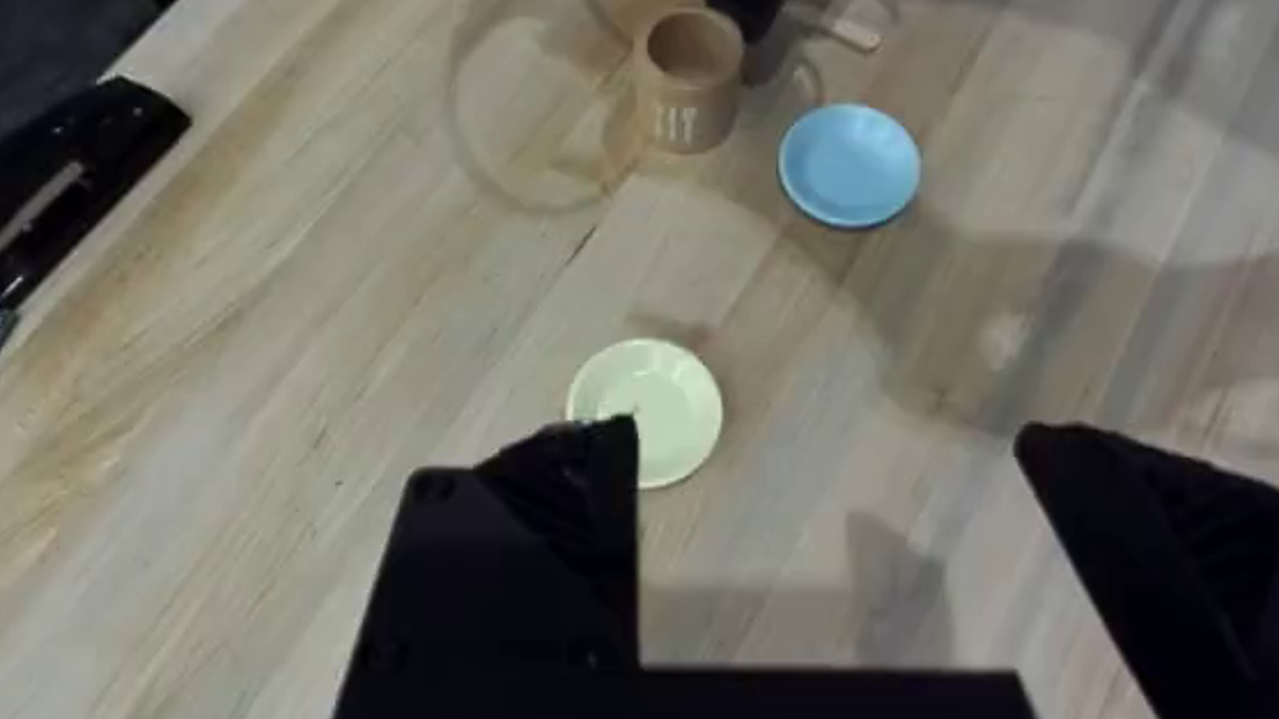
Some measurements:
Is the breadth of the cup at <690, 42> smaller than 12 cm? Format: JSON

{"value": true}

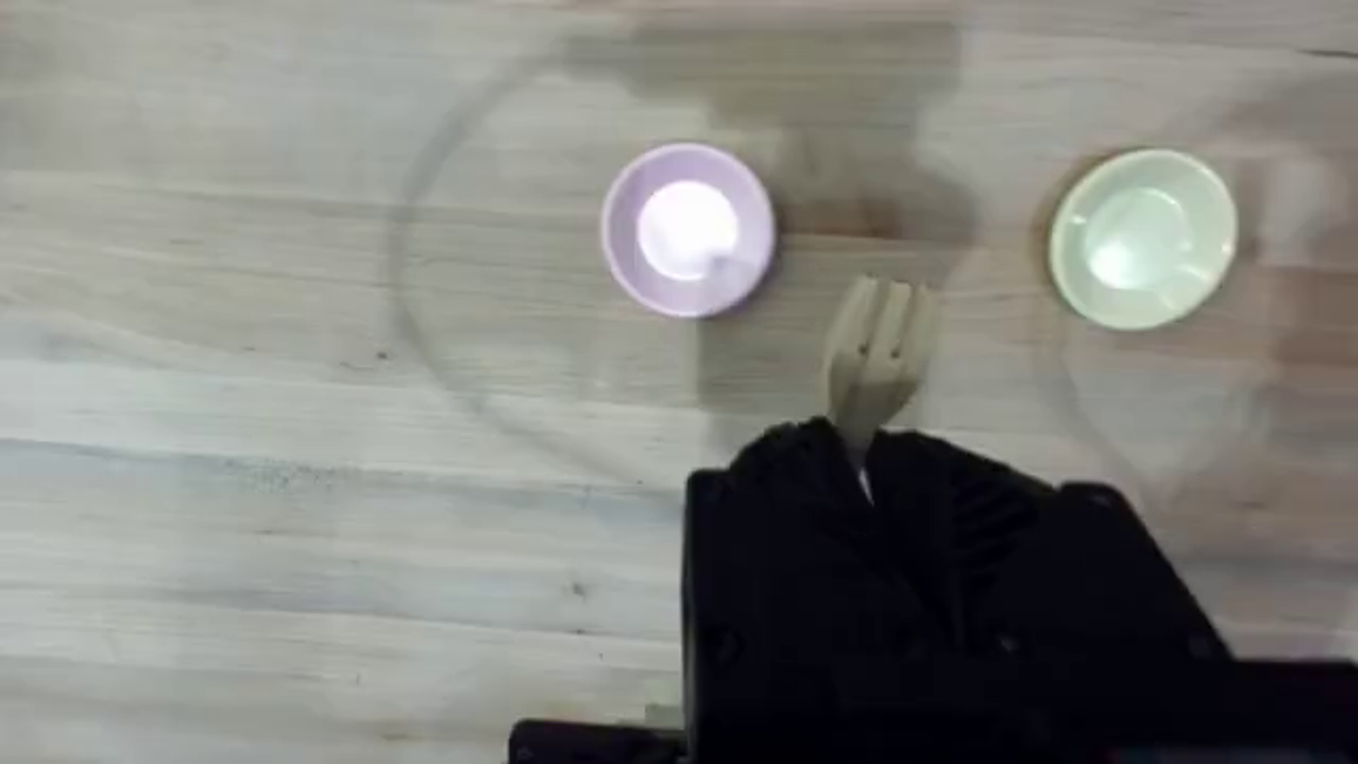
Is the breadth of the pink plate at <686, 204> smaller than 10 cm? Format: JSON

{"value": true}

